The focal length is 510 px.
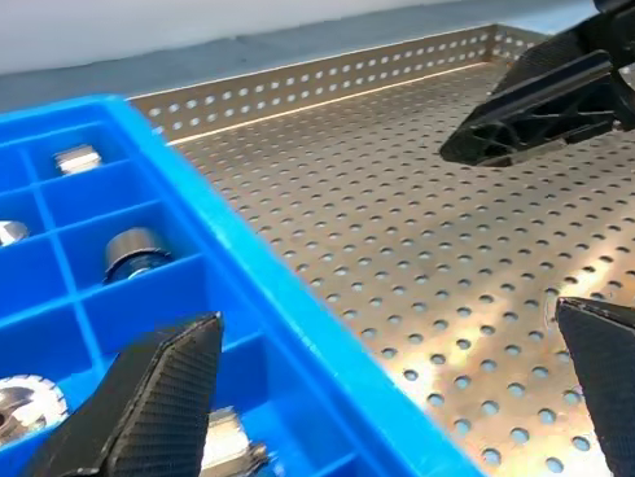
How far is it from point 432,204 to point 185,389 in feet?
0.818

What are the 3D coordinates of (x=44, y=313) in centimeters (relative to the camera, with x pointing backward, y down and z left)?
(-18.5, 2.7, 9.7)

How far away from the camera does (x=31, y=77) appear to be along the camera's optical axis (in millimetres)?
536

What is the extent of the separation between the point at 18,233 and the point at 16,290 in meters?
0.038

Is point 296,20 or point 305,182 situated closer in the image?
point 305,182

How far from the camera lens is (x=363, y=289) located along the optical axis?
0.817 feet

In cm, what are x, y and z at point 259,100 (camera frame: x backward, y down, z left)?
(-42.6, -11.4, 4.7)

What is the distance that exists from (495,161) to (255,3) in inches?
19.59

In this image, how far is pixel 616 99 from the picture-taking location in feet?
0.564

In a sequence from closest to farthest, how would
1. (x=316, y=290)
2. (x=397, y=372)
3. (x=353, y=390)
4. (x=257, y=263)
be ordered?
(x=353, y=390), (x=257, y=263), (x=397, y=372), (x=316, y=290)

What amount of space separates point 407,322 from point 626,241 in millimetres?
145

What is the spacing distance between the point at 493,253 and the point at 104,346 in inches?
7.57

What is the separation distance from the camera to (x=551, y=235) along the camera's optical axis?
28.3 centimetres

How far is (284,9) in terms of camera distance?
25.79 inches

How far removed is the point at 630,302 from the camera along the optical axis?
23.7cm

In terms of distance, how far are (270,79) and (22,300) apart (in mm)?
274

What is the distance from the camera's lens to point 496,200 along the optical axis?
1.033ft

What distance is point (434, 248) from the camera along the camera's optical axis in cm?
27.5

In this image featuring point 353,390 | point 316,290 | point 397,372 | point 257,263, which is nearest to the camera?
point 353,390

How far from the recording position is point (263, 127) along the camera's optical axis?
413 millimetres

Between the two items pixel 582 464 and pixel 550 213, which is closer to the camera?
pixel 582 464

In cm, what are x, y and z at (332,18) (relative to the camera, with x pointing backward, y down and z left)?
(-69.4, -29.6, -2.1)

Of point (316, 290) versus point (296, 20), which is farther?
point (296, 20)
